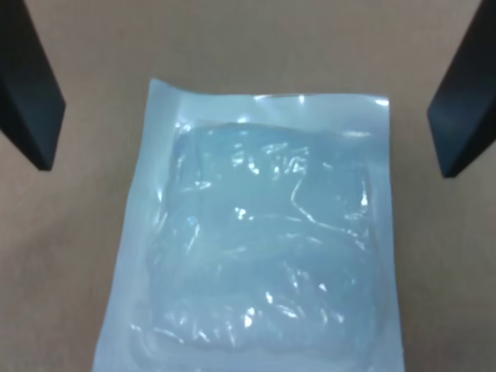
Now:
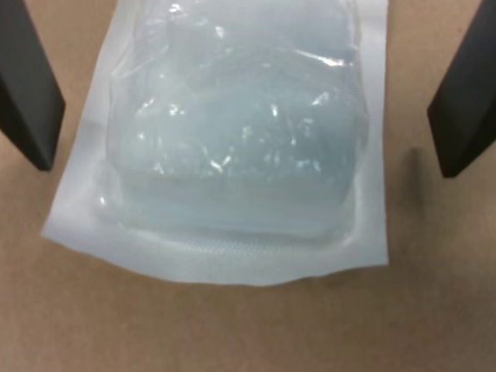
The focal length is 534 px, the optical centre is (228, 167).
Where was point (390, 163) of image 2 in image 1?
[404, 293]
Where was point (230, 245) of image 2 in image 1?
out of view
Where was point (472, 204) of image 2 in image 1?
[481, 333]
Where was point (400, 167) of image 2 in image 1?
[413, 298]
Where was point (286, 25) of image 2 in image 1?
[304, 195]
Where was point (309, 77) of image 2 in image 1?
[327, 247]
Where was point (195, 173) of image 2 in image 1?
[228, 341]
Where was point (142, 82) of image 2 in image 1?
[175, 251]
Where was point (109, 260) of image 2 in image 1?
out of view
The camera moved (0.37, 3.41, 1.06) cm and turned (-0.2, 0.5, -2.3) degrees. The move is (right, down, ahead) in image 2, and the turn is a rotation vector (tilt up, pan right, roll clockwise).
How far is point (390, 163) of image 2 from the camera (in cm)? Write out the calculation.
In image 1: (404, 293)
Lens distortion: small
Corrected for the turn = (404, 293) rotated by (0.2, -0.5, 2.3) degrees = (394, 298)
Shift in y = 298 - 163 = 135 px
Pixels from centre = 298 - 167 = 131 px
Depth = (focal length * move down - pixels from centre * move ahead) / shift = (534 * 3.41 - 131 * 1.06) / 135 = (1820.94 - 138.86) / 135 = 1682.08 / 135 = 12.5 cm
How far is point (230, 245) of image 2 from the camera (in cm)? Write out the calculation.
In image 1: out of view, so can't triangulate
Depth ~ 11.4 cm
